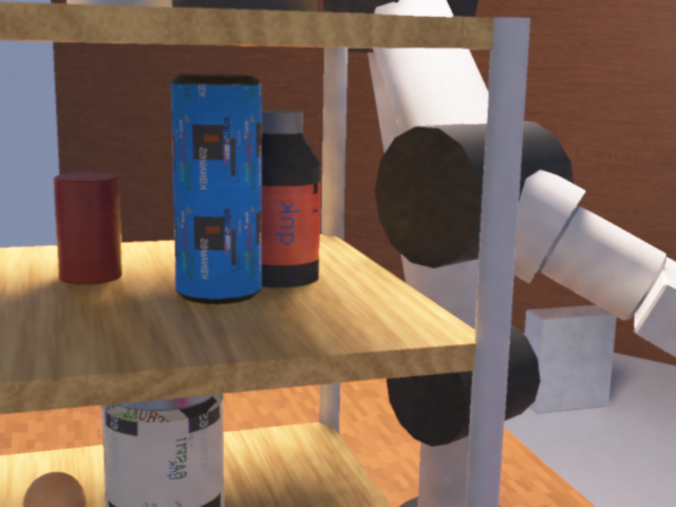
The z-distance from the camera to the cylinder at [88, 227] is 57 centimeters.
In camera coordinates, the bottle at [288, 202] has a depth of 57 centimeters.
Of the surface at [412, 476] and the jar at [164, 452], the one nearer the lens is the jar at [164, 452].
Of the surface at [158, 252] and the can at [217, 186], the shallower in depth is the can at [217, 186].
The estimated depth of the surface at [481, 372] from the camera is 48 centimeters.
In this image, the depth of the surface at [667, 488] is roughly 246 centimeters.
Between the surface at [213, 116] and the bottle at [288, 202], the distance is 8 centimeters.
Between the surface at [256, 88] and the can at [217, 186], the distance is 6 centimeters.
